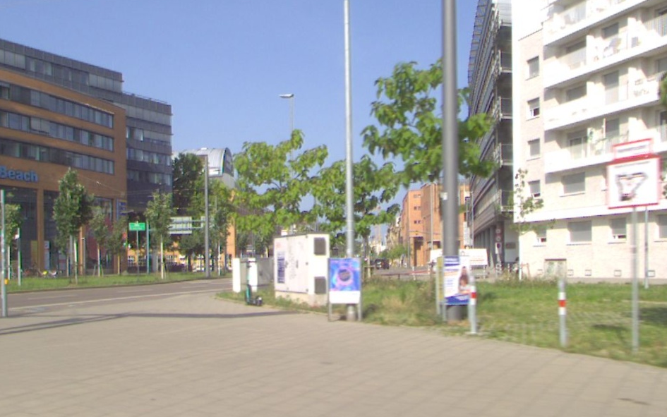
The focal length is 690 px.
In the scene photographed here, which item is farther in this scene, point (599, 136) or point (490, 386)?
point (599, 136)

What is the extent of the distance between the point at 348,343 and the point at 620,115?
122ft

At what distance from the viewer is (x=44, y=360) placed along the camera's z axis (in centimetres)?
913

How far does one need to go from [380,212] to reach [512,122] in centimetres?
2615

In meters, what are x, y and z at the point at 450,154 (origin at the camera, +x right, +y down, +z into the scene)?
(2.17, -0.94, 13.31)

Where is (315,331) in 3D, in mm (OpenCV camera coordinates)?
(-334, 2106, 12132)

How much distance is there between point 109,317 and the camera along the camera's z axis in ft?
52.7

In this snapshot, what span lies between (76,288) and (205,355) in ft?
87.5

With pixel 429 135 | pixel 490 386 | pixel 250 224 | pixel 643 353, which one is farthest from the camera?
pixel 250 224

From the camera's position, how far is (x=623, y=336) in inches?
422

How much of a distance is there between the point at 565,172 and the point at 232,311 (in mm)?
35314

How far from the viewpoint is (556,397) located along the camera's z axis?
21.2 feet

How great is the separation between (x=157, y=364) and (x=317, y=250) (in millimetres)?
9191

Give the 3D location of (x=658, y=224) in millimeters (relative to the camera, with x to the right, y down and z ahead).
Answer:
(18401, 959, 40887)

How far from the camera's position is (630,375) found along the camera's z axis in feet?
24.7

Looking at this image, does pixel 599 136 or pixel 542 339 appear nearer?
pixel 542 339

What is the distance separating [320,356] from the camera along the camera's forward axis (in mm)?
9088

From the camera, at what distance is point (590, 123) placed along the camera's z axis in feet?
151

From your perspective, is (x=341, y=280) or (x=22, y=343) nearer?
(x=22, y=343)

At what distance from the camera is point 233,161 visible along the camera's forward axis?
24.2 metres

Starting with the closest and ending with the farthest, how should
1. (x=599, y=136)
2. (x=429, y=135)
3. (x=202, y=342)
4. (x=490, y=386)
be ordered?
(x=490, y=386)
(x=202, y=342)
(x=429, y=135)
(x=599, y=136)

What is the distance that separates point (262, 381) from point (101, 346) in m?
4.23

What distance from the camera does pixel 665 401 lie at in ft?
20.6
